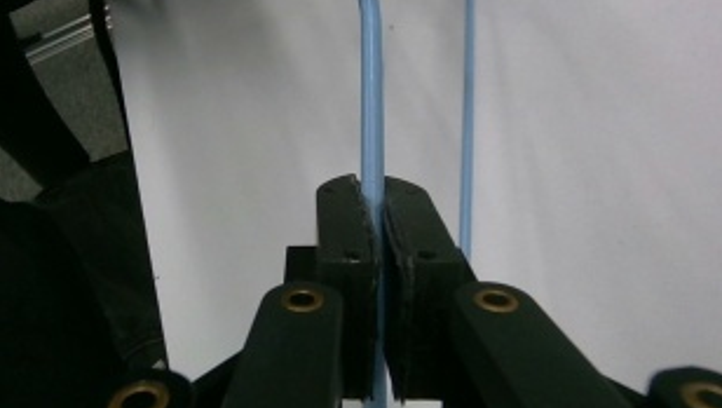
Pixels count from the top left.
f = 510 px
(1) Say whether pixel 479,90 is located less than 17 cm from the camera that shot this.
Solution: nope
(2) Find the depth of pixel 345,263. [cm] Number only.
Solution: 7.8
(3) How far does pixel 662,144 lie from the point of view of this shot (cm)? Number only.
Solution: 22.8
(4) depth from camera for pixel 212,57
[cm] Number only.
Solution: 29.3
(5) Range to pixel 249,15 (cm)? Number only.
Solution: 30.3
